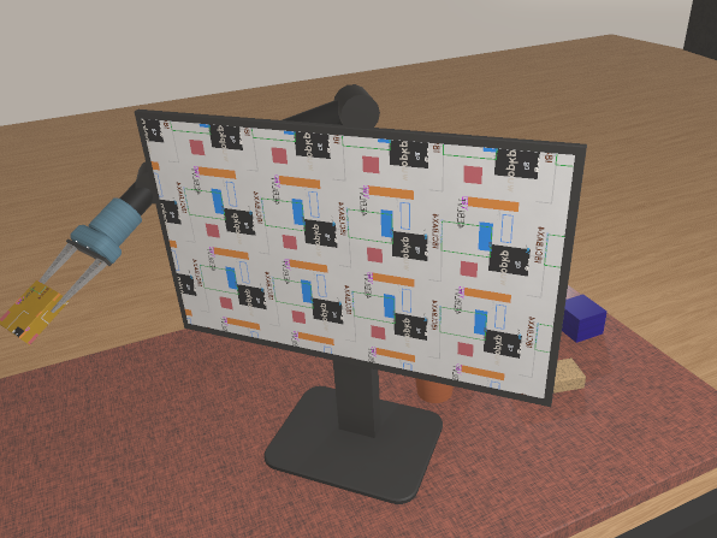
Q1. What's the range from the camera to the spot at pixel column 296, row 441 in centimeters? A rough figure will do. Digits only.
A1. 89

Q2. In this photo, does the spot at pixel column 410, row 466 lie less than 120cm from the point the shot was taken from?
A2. Yes.

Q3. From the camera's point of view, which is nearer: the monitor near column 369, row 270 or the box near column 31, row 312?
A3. monitor

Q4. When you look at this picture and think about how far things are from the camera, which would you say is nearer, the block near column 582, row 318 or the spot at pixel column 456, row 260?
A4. spot at pixel column 456, row 260

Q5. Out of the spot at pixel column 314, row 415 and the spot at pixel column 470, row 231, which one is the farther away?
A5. spot at pixel column 314, row 415

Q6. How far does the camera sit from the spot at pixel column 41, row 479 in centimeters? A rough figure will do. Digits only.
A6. 87

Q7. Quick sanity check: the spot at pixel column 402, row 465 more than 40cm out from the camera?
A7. Yes.

